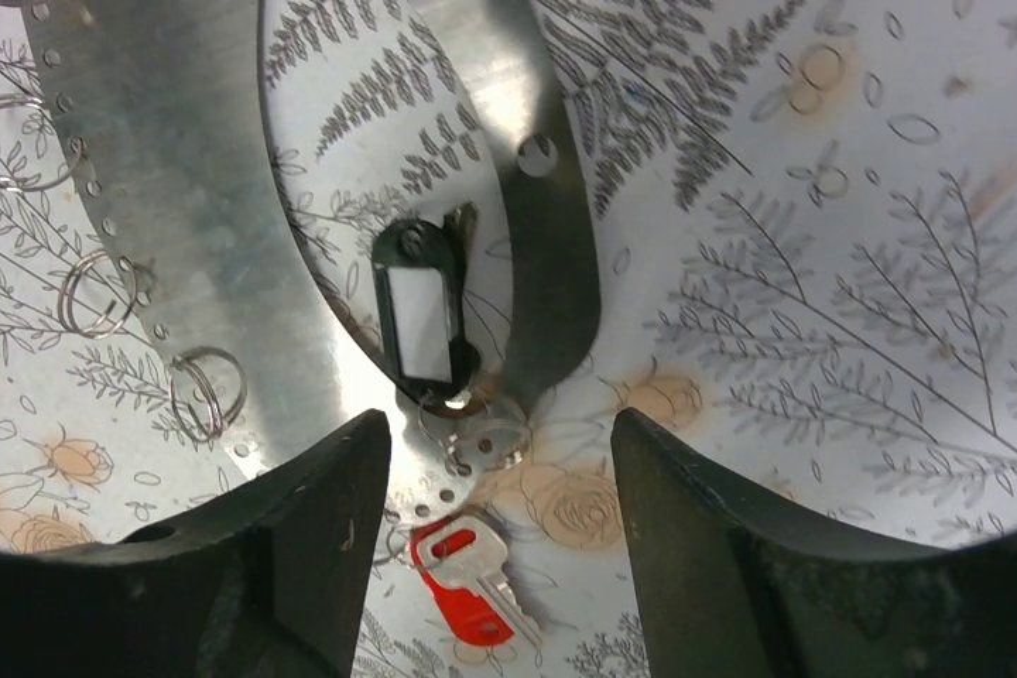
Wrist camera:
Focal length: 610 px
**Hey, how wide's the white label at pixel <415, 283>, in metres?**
Something like 0.013 m.

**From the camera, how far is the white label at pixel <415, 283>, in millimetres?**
It's about 152 mm away.

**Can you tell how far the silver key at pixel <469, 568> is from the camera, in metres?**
0.183 m or so.

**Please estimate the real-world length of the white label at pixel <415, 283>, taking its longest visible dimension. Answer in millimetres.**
It's 29 mm long.

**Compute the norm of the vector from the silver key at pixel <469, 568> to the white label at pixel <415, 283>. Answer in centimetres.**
Somewhere around 8.9 cm.

